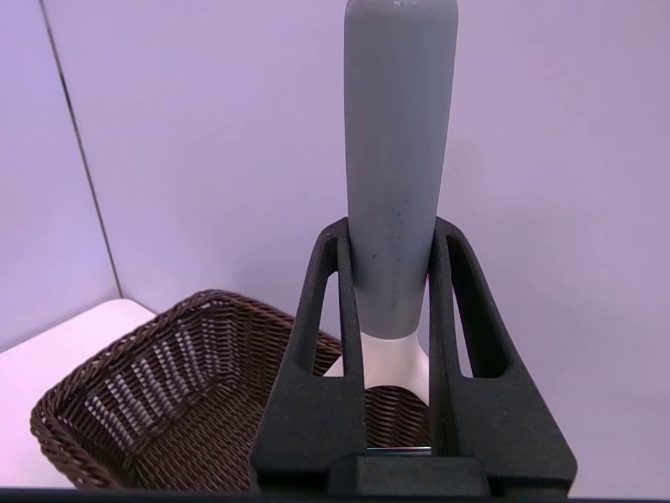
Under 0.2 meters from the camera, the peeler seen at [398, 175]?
Yes.
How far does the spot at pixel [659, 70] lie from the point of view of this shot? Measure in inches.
It's roughly 8.7 inches from the lens.
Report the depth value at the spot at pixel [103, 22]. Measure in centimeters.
Roughly 47.5 centimeters.
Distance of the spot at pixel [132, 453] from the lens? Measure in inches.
It's roughly 16.5 inches from the lens.
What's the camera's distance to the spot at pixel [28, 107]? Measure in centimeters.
Roughly 52.5 centimeters.
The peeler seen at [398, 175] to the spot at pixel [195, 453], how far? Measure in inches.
~16.2 inches
